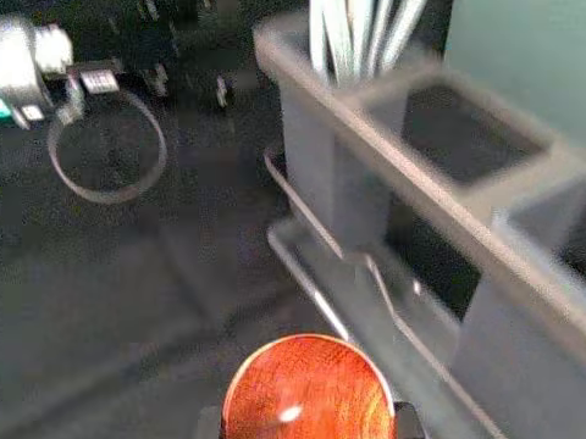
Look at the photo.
- Estimate the camera's range to the round bowl at (308,426). (Unit: mm)
- Close to 159 millimetres.
- Give the depth of point (123,404) relative to the camera. (Unit: mm)
- 292 millimetres, roughly.
- At what distance from the camera does point (5,106) appear, in mm?
- About 325 millimetres from the camera.
- Please report the distance between the lens and point (165,194). (Unit: mm)
- It's 421 millimetres away.
